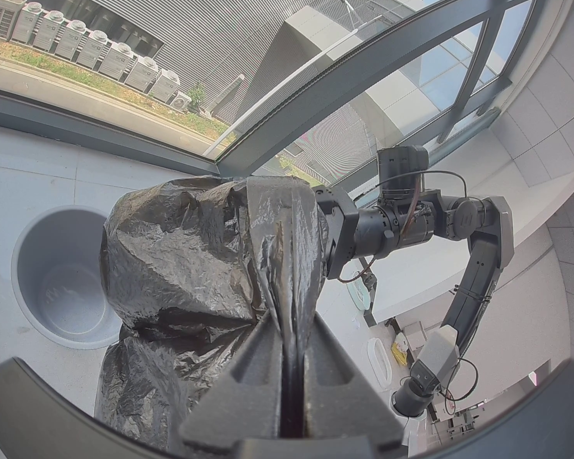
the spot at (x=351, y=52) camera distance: 64.6 centimetres
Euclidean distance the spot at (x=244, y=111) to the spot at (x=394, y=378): 272.2 centimetres
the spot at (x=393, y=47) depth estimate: 57.0 centimetres
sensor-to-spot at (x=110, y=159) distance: 52.8 centimetres
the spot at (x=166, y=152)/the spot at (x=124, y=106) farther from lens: The spot at (x=166, y=152)
